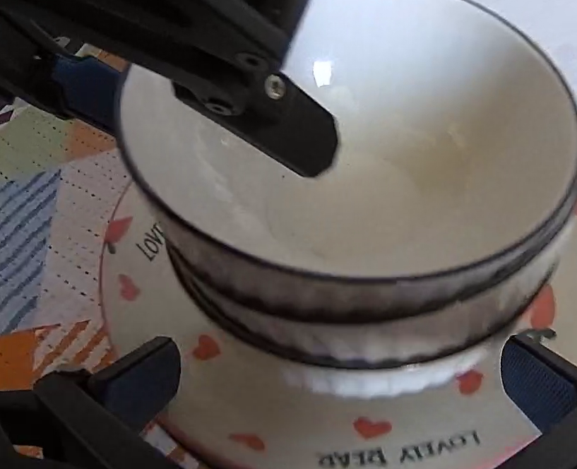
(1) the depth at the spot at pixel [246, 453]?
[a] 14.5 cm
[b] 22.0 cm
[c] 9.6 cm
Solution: a
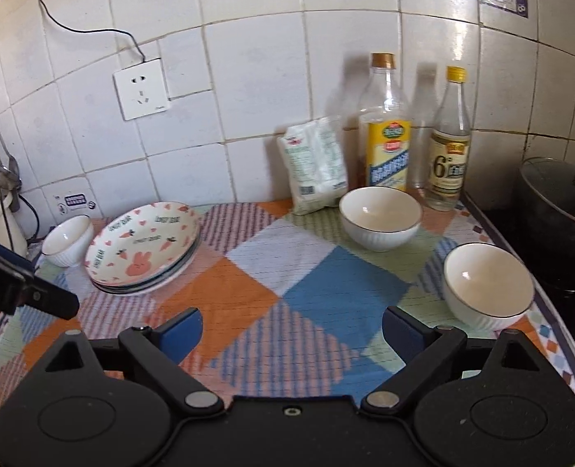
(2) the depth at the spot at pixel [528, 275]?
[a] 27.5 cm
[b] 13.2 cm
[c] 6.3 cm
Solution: a
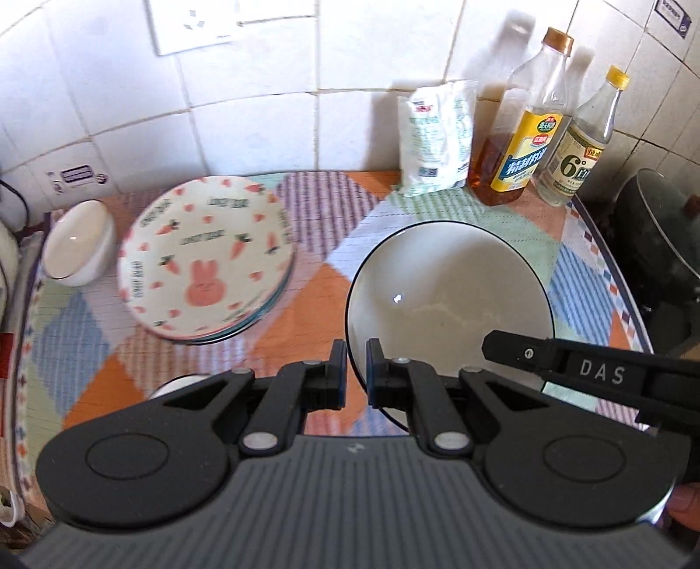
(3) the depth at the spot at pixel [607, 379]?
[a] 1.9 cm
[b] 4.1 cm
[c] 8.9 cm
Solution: c
